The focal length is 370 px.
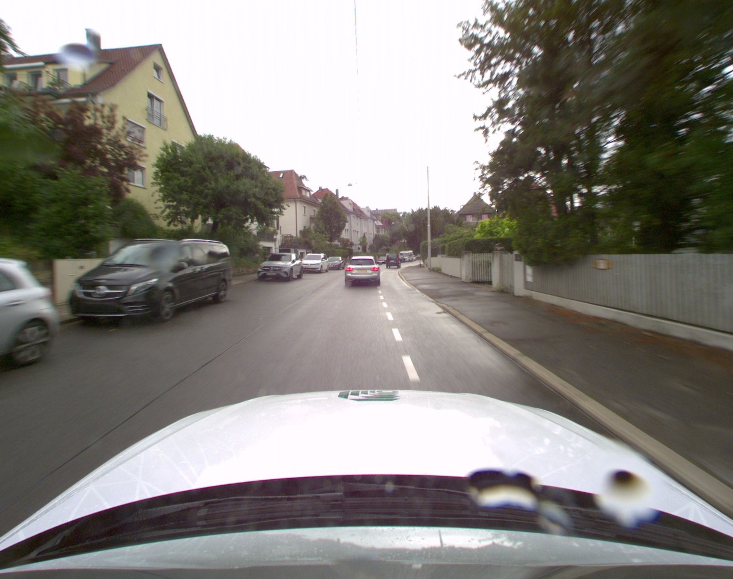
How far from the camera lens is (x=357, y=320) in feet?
26.6

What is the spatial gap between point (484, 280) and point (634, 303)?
11.0 metres

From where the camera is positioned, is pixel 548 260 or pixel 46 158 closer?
pixel 548 260

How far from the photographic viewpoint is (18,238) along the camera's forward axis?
10.6 m

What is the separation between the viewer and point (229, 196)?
20439 mm

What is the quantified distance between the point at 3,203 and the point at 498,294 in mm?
15375

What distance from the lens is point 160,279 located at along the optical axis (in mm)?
8201

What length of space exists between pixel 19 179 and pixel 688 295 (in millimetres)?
16141

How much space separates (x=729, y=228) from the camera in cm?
487

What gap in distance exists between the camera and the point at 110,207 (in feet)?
38.2

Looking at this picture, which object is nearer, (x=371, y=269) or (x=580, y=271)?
(x=580, y=271)

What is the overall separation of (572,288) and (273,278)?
17151 mm

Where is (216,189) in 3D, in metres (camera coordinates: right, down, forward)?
(-8.40, -5.55, 20.00)

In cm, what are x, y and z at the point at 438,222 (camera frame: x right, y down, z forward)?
(1037, -979, 5320)

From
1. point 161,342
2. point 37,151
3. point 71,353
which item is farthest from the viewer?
point 37,151

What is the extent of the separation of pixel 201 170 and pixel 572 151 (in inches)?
754

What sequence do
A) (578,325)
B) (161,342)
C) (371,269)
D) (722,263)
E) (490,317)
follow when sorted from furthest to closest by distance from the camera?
(371,269), (490,317), (578,325), (161,342), (722,263)

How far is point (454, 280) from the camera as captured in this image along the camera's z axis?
17748mm

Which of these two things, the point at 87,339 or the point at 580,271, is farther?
the point at 580,271

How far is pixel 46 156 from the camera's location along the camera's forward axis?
10861 millimetres

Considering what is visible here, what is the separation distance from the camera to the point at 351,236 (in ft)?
238

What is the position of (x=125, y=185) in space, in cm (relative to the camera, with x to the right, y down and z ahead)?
(-972, -415, 1440)

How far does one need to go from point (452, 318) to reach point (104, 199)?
455 inches
